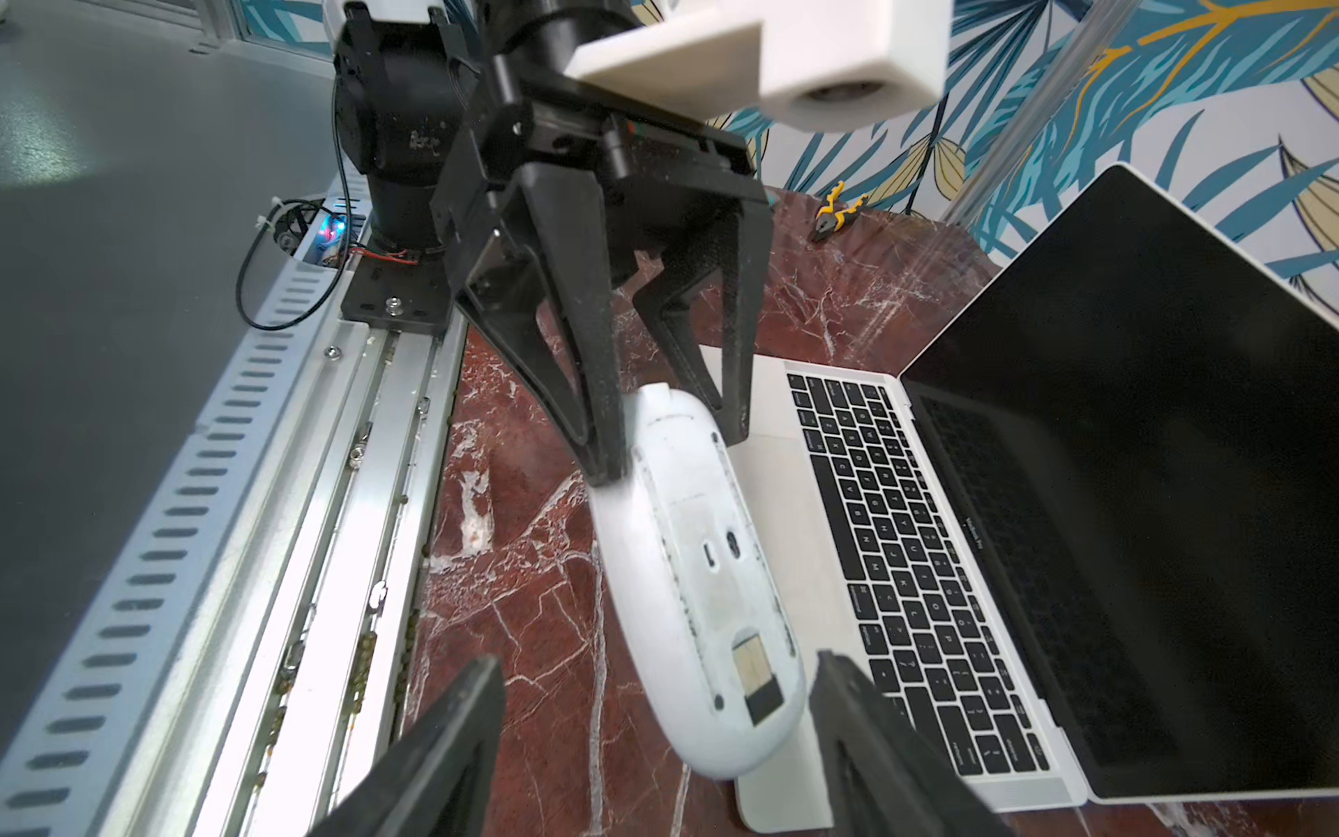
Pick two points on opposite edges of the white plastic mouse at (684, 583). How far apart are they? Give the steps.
Real span: about 4.8 cm
Endpoints: (615, 609), (763, 555)
Span in pixels = sqrt((763 - 615)^2 + (609 - 555)^2) = 158 px
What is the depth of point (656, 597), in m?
0.130
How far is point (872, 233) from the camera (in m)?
0.652
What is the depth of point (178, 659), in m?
0.207
